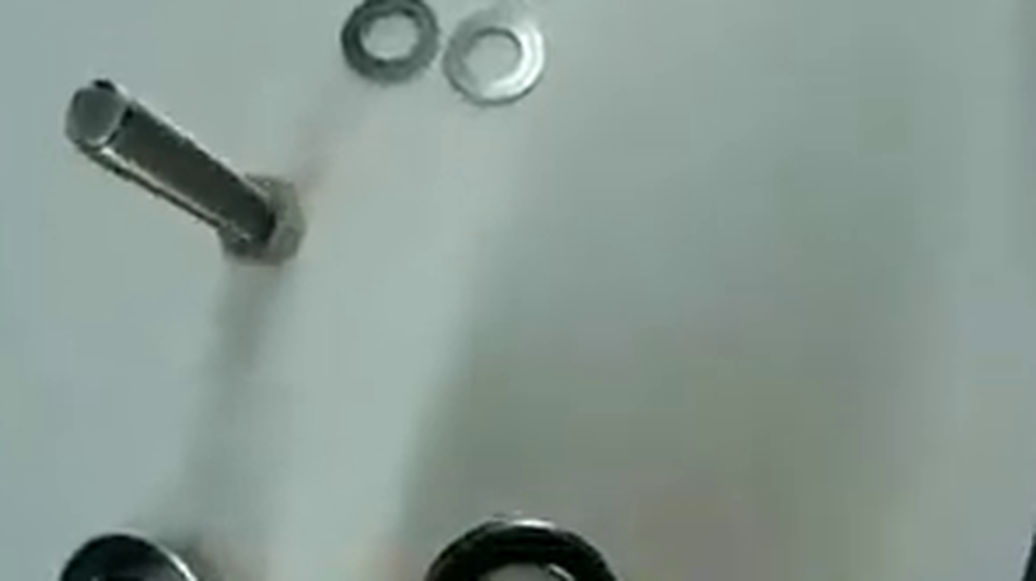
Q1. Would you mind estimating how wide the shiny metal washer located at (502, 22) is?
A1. Approximately 0.019 m

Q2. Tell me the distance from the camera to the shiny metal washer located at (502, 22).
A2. Approximately 0.138 m

